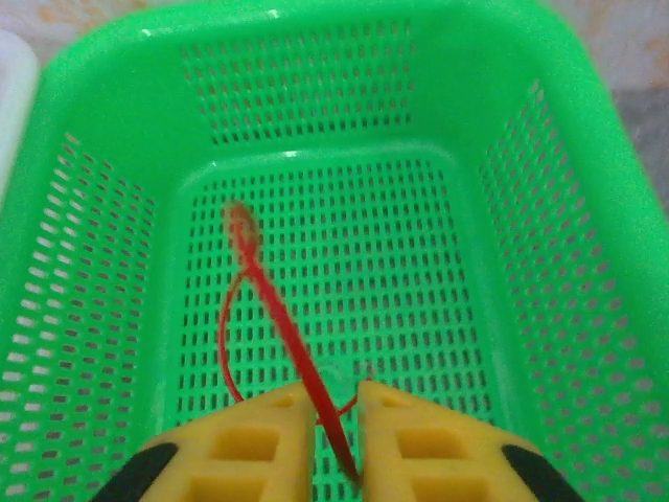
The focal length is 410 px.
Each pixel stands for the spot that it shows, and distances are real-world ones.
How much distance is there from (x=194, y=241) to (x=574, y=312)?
213 millimetres

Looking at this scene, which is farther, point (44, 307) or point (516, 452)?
point (44, 307)

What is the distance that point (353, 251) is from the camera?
0.25 m

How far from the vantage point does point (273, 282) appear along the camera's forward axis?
243mm

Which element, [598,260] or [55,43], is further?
[55,43]

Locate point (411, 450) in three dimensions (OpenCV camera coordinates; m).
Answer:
(0.013, 0.036, 0.072)

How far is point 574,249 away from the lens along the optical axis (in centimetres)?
17.1

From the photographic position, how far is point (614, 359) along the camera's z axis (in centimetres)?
15.2

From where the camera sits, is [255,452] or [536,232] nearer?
[255,452]

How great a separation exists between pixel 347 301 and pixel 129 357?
12.1cm

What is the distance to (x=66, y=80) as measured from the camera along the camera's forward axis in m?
0.20

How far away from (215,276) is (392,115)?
15.0 cm

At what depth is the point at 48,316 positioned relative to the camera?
17.9cm

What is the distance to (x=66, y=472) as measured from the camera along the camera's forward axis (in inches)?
6.73

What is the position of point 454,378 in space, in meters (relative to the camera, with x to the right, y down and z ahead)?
(0.061, 0.069, 0.216)

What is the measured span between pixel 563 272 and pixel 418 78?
136 millimetres

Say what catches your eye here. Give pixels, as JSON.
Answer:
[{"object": "looped red cable", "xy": [274, 307]}]

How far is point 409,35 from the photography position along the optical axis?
21.9 cm
